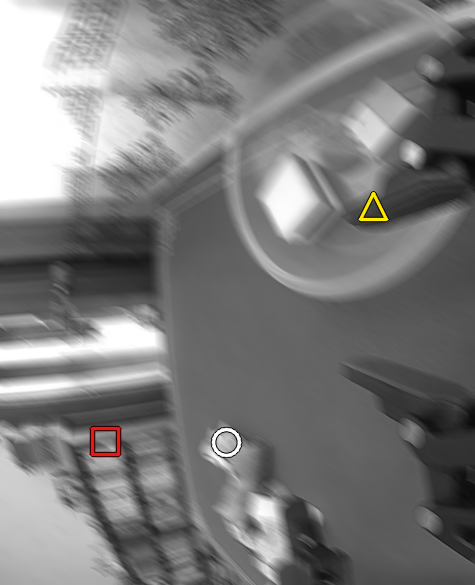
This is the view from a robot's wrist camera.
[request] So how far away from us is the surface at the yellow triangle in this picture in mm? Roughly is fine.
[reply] 91 mm
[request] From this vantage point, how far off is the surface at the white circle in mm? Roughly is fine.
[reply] 342 mm
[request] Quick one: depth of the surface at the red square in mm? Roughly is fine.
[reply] 1255 mm
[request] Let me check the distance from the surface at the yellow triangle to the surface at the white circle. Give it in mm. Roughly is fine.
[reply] 331 mm
